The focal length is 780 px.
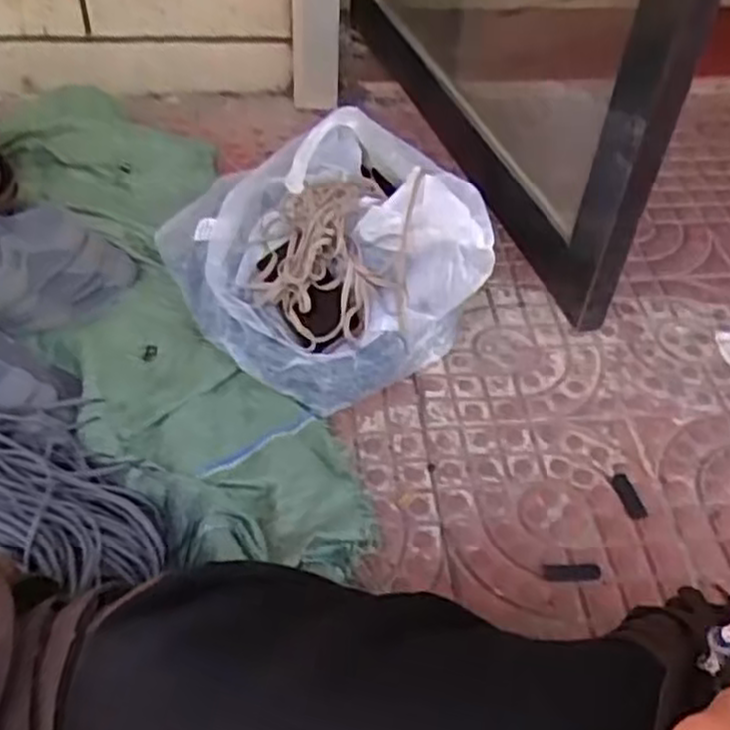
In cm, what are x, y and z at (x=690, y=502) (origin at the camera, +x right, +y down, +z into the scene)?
(36.7, 15.5, 88.5)

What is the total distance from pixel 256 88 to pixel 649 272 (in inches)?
30.37

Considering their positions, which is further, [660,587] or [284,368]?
[284,368]

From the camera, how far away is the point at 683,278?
119.8cm

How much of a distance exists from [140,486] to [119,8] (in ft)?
2.901

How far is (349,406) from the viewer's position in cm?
95.2

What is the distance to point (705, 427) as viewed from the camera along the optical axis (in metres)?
0.974

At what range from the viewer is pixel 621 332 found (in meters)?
1.082

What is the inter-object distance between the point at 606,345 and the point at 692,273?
0.258m

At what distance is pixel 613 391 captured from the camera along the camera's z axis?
3.294ft

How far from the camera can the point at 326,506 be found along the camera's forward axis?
2.803ft

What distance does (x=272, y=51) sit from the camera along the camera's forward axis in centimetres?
135.9

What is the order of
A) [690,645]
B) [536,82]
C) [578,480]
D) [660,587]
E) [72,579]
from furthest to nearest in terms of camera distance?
[536,82]
[578,480]
[660,587]
[72,579]
[690,645]

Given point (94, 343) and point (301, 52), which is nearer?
point (94, 343)

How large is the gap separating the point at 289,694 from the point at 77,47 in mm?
1355

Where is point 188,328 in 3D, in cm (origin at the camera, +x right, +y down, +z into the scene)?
(-23.5, -4.9, 104.3)

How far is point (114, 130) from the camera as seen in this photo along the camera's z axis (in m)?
1.269

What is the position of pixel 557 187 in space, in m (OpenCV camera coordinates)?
(0.334, -0.306, 1.359)

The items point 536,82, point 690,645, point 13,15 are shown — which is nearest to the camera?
point 690,645

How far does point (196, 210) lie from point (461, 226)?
40.6cm

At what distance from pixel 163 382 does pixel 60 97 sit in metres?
0.564

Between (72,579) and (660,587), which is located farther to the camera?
(660,587)

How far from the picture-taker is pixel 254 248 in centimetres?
101.0
